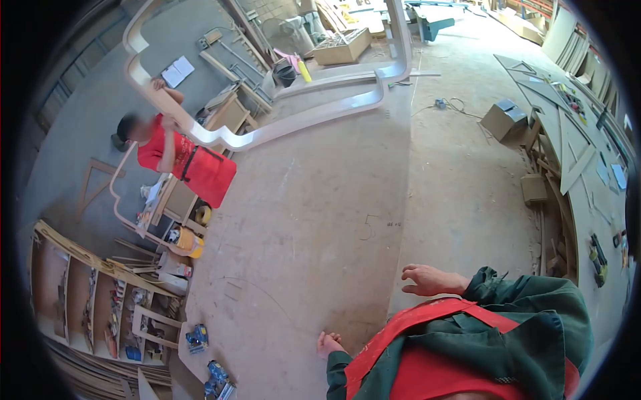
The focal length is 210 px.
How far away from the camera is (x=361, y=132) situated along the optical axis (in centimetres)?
101.1

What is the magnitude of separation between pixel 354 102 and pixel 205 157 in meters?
1.15

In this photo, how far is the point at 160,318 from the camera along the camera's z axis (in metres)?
1.32

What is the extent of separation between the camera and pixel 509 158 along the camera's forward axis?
1442 mm

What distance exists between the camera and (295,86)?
1.55m

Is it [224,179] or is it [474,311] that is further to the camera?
[224,179]

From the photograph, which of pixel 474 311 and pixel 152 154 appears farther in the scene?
pixel 152 154

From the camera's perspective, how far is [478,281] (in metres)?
0.35

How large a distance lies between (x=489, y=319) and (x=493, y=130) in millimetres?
2325

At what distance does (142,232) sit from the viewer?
1385 mm

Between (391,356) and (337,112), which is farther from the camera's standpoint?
(337,112)

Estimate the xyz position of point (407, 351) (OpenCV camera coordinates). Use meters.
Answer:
(0.124, 0.223, 0.246)

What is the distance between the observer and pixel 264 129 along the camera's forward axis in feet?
4.16

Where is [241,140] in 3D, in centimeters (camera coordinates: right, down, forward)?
(-58.8, -46.4, 126.0)

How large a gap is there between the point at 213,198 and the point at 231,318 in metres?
1.06

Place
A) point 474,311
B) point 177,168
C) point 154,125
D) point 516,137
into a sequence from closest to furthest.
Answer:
point 474,311 → point 154,125 → point 177,168 → point 516,137

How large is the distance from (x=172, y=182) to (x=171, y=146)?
3.100 ft

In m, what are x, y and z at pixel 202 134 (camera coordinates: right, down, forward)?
(-0.842, -0.494, 1.130)

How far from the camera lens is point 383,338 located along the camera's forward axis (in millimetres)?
342

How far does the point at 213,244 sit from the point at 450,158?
2.02m

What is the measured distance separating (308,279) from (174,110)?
125.9 cm

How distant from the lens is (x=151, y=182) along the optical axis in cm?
175.4

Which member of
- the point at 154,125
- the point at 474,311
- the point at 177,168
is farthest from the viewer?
the point at 177,168
